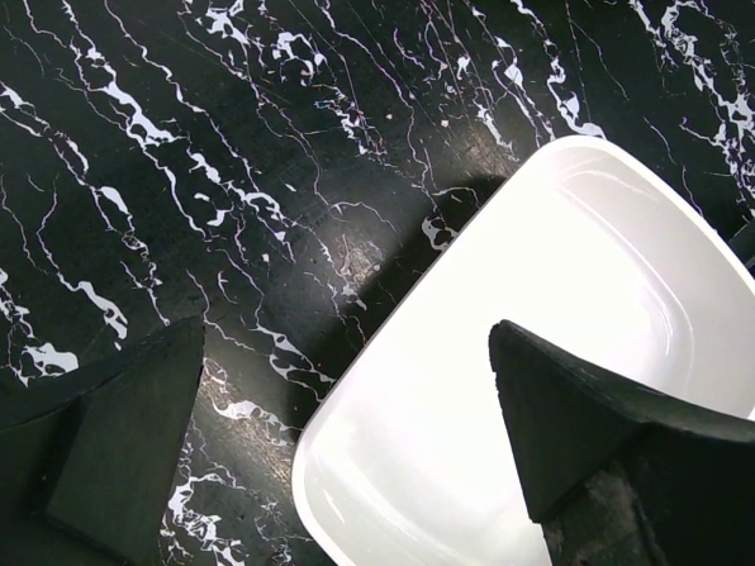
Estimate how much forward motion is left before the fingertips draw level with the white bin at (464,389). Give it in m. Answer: The white bin at (464,389) is 0.110 m ahead.
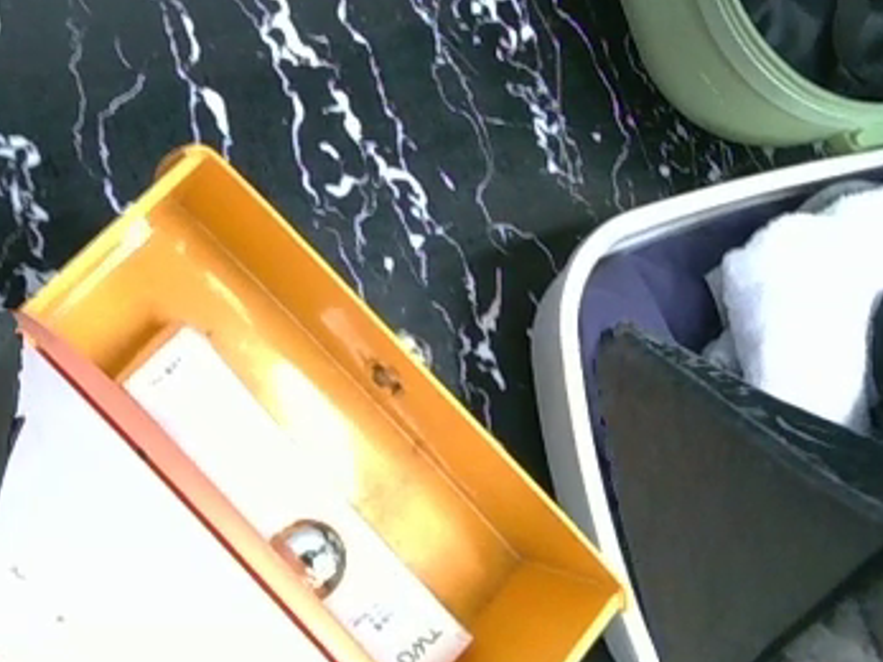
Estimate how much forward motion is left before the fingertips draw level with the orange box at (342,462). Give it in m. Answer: The orange box at (342,462) is 0.102 m ahead.
